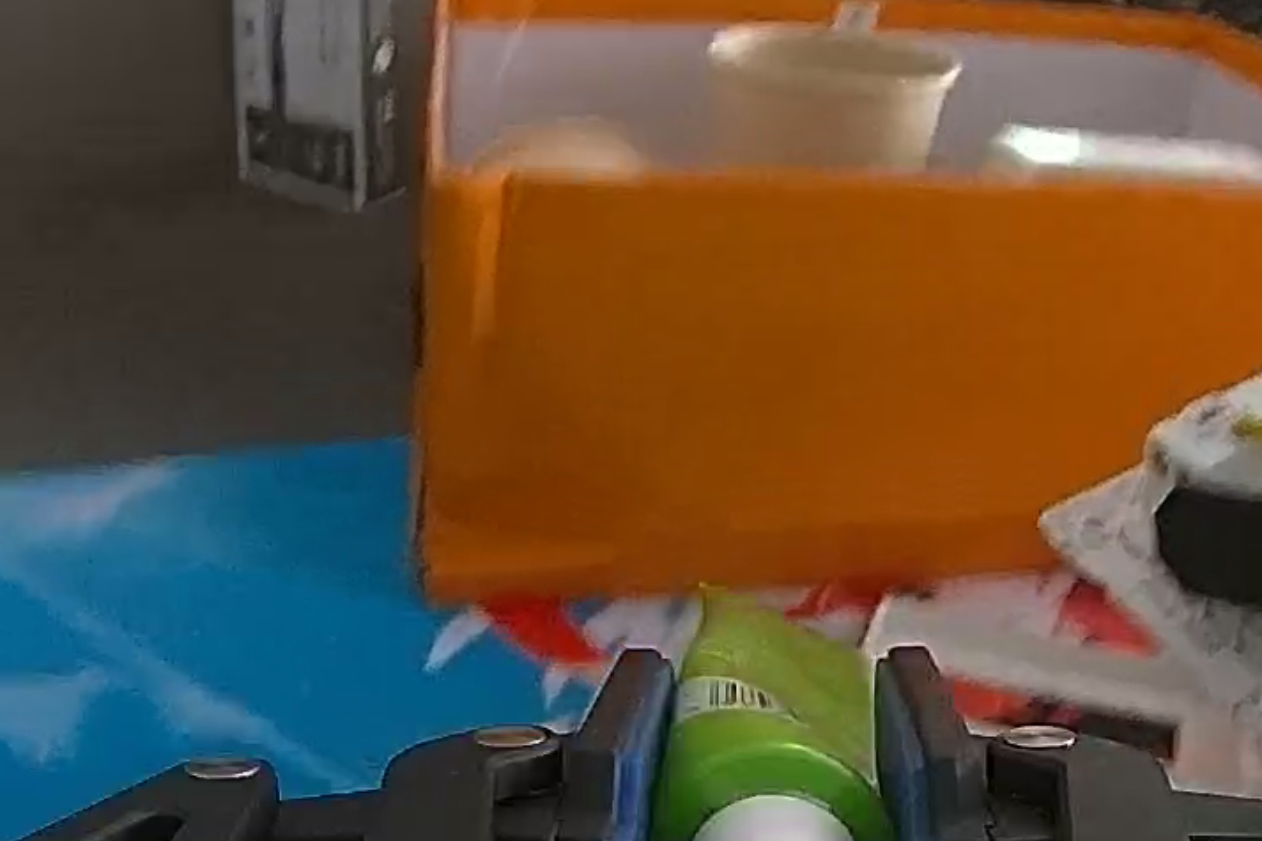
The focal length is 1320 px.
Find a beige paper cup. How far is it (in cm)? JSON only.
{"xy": [799, 91], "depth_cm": 36.7}
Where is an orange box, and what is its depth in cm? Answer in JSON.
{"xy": [680, 378], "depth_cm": 27.0}
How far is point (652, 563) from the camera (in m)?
0.290
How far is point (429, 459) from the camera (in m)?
0.270
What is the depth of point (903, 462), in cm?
29.1
